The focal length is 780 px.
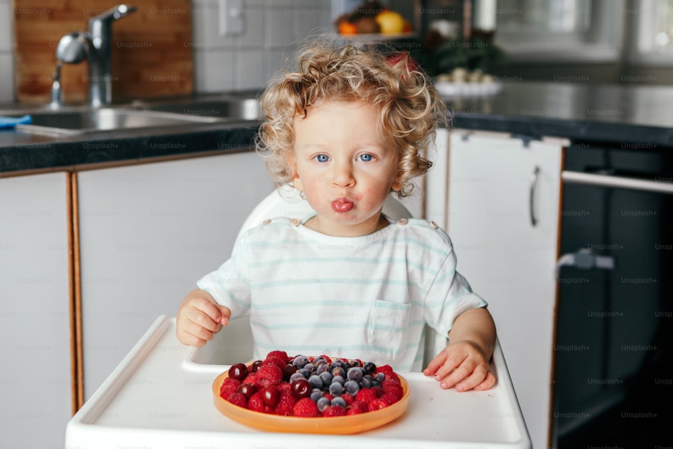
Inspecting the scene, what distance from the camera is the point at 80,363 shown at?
154 centimetres

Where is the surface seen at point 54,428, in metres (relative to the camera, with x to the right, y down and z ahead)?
(-0.54, 0.39, 1.50)

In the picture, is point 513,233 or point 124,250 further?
point 513,233

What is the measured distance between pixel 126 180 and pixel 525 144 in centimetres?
92

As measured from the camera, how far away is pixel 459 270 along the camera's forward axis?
2041 millimetres

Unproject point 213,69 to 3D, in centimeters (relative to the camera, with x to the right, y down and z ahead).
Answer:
(-41, -51, 259)

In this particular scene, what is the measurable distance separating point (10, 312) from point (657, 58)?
13.2ft

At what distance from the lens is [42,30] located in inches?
83.1

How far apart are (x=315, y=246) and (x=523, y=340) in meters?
0.98

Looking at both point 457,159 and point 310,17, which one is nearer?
point 457,159

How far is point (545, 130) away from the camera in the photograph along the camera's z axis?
5.91 feet

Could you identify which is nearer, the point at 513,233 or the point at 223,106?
the point at 513,233

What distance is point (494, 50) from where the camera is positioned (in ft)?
8.89

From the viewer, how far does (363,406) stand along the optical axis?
69cm

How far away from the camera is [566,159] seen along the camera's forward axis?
1.79m

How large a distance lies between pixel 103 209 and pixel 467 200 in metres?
0.92

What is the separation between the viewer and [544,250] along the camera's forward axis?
6.09 ft

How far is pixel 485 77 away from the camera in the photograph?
2.55m

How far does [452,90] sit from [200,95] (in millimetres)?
819

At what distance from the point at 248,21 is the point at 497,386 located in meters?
2.07

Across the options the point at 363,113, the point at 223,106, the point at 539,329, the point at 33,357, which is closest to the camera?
the point at 363,113

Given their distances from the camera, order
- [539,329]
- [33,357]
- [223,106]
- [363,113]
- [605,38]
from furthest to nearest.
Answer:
1. [605,38]
2. [223,106]
3. [539,329]
4. [33,357]
5. [363,113]

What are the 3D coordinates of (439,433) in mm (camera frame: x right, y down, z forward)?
(93, 187, 702)
